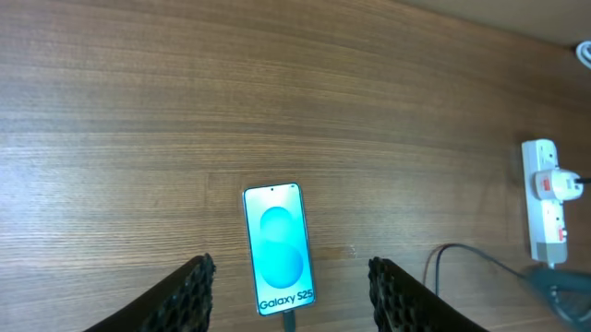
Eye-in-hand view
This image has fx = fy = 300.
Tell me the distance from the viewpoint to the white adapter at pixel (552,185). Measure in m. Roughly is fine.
about 0.46 metres

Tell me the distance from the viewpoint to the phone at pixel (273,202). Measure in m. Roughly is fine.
about 0.35 metres

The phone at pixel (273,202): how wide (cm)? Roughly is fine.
about 7 centimetres

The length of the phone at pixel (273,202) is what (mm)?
about 143 millimetres

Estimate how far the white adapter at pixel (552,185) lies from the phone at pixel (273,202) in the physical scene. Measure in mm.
about 440 millimetres

